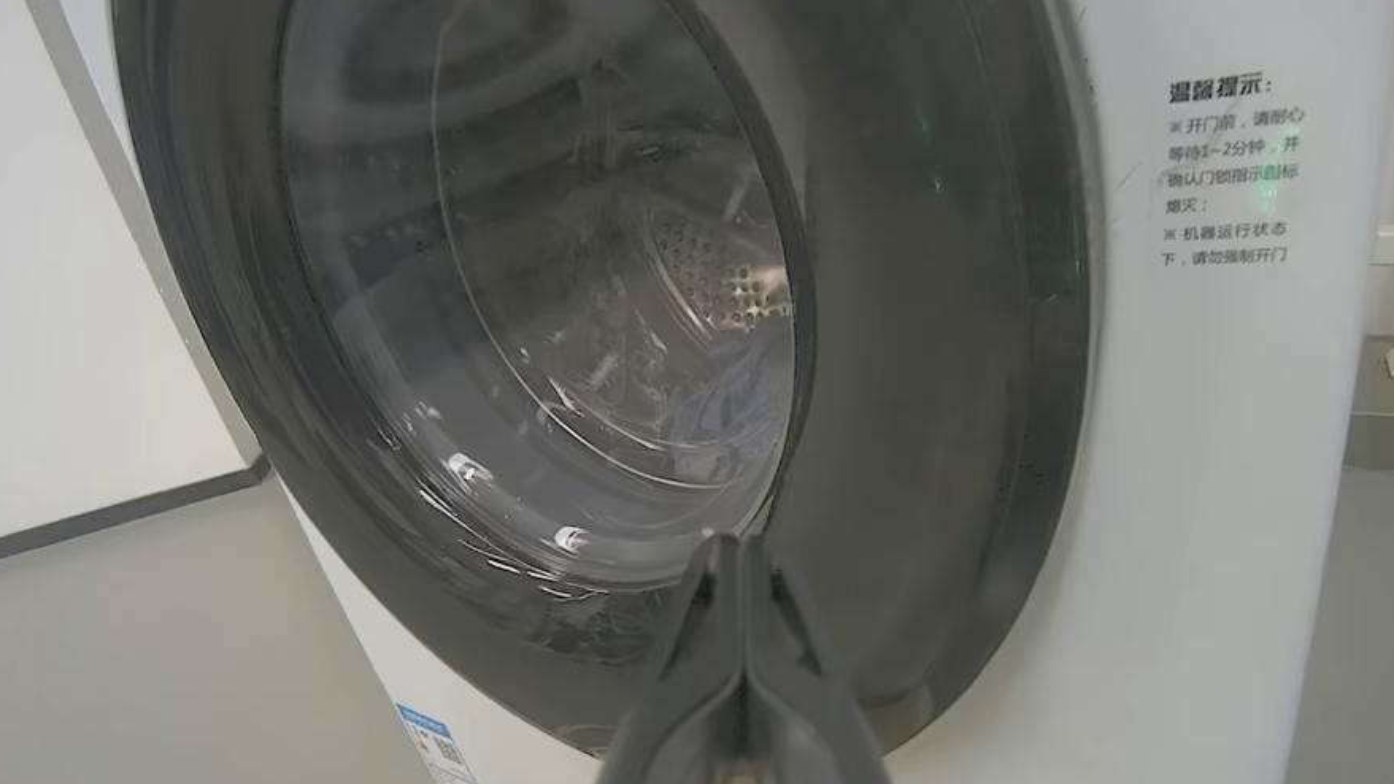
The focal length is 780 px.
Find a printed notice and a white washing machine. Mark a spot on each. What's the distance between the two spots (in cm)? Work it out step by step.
Printed notice: pixel (1231, 164), depth ≈ 18.1 cm
White washing machine: pixel (864, 349), depth ≈ 21.8 cm
Gap across the image ≈ 9.0 cm
Depth gap = 21.8 − 18.1 = 3.7 cm
Straight-line distance = √(gap across the image² + depth gap²) = √(9.0² + 3.7²) = 9.7 cm
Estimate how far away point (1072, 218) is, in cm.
17.7
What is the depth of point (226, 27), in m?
0.33
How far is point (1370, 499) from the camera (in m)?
0.78
